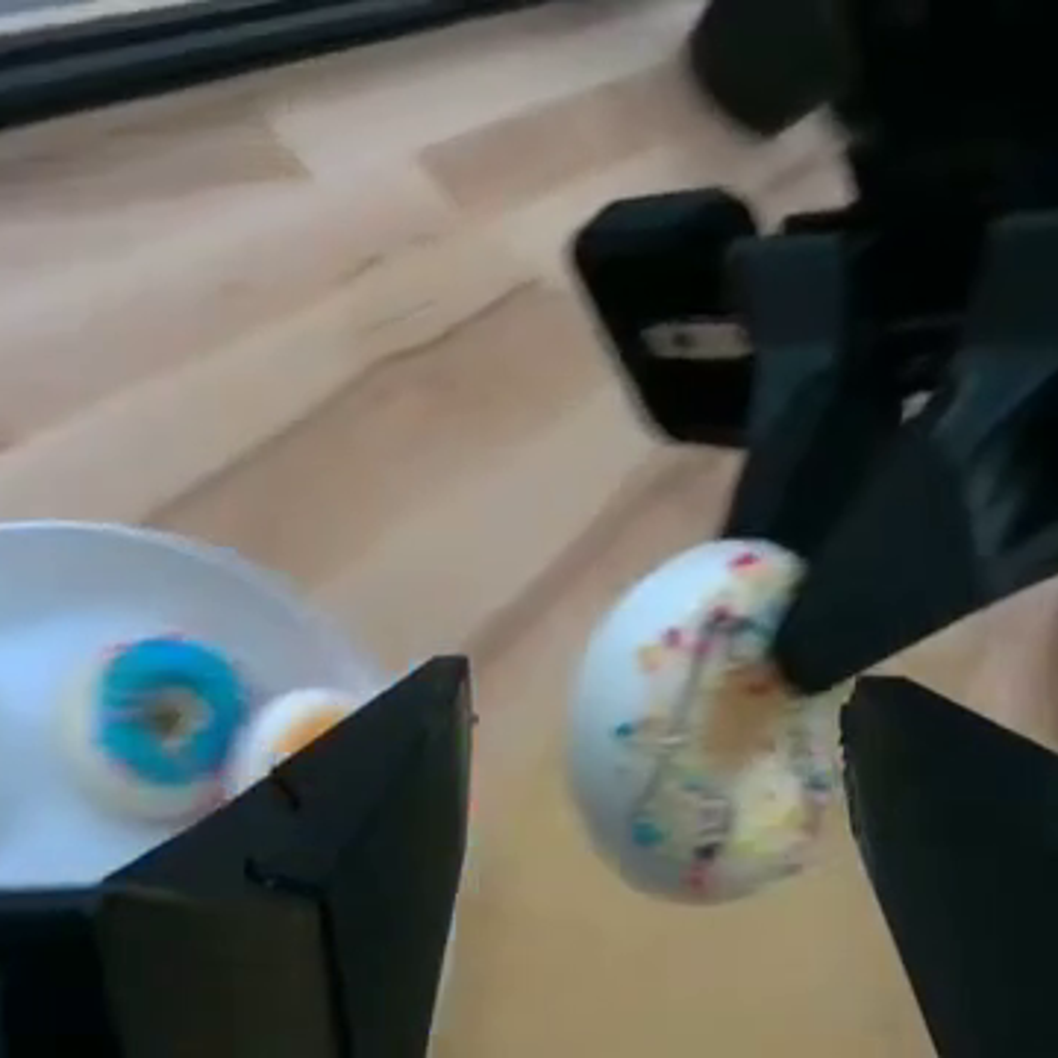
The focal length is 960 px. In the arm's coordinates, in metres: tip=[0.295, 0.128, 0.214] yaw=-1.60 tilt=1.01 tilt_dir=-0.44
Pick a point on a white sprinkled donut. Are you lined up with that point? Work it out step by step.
White sprinkled donut: pixel (697, 727)
Where the gripper would land, going straight down: (627, 726)
Offset right in the image: about 0.009 m
Offset up in the image: about 0.001 m
Image right, in the arm's axes = (cos(yaw), sin(yaw)) = (cos(-1.60), sin(-1.60)) = (-0.029, -1.000)
Image up, in the arm's axes = (-sin(yaw), cos(yaw)) = (1.000, -0.029)
Move = offset right * image right + offset up * image up = 0.009 * (-0.029, -1.000) + 0.001 * (1.000, -0.029) = (0.001, -0.009) m
New position = tip + move = (0.295, 0.128) + (0.001, -0.009) = (0.296, 0.119) m
Length of the move = sqrt(0.001^2 + (-0.009)^2) = 0.009 m
Lined up (within 0.02 m)? 0.009 < 0.02, so yes
